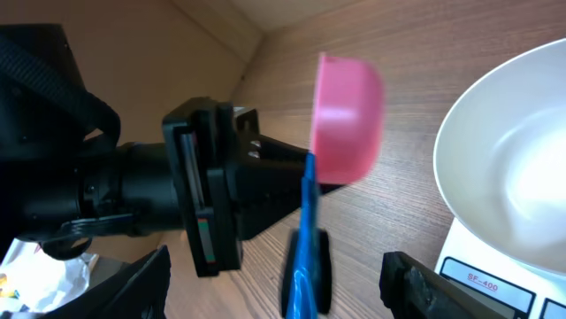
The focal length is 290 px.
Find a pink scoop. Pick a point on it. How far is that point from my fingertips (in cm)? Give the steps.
Where the fingertips would meet: pixel (279, 264), depth ≈ 9.5 cm
Pink scoop: pixel (347, 128), depth ≈ 14.2 cm
Forward = object depth − fingertip depth = 14.2 − 9.5 = 4.7 cm
Right of the fingertips ≈ 3.3 cm
Down from the fingertips ≈ -5.0 cm
Total distance = √(forward² + right² + down²) = √(4.7² + 3.3² + (-5.0)²) = 7.6 cm
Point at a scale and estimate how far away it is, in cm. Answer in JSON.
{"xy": [523, 292], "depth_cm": 22.7}
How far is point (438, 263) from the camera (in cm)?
27.9
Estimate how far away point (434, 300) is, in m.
0.07
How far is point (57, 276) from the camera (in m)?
1.50
